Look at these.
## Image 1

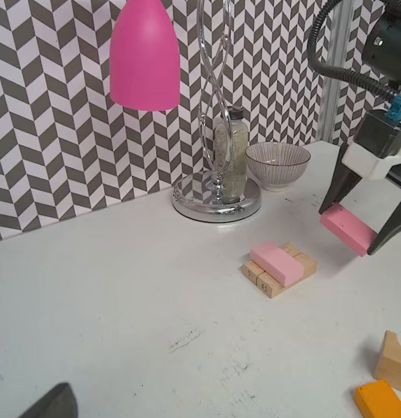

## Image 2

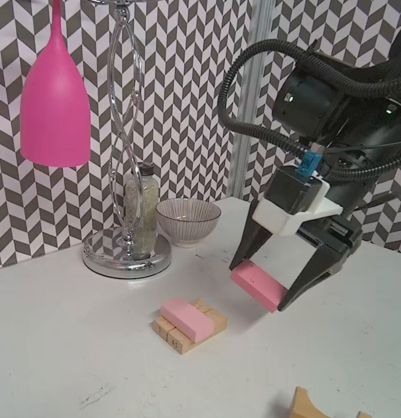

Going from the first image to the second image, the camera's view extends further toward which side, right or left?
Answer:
right
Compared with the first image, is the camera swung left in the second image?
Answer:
no
